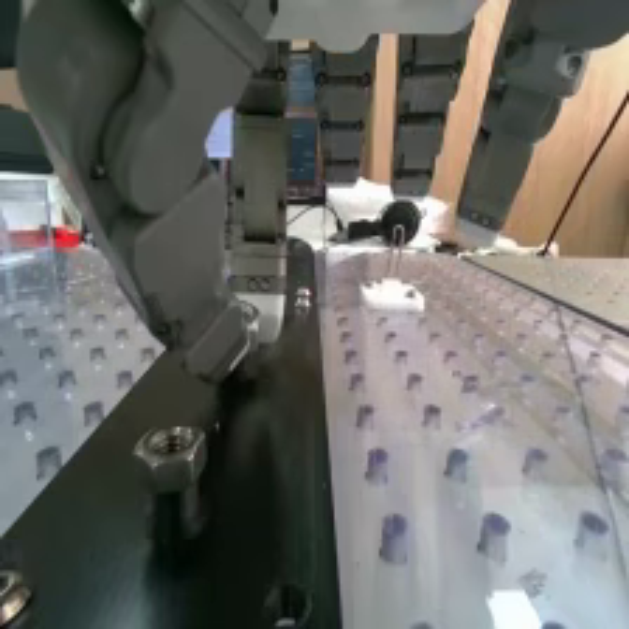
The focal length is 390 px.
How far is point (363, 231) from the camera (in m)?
1.09
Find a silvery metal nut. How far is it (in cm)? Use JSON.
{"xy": [18, 593], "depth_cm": 6.7}
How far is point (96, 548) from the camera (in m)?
0.08
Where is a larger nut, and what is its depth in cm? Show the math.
Position in the image: (172, 459)
Edge pixels: (140, 465), (207, 454)
Apparent size = sqrt((207 - 140)^2 + (465 - 454)^2) = 68 px
Real size ≈ 1.3 cm
Depth = focal length * real size / apparent size = 390 * 1.3 / 68 = 7.5 cm
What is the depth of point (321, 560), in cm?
7.5
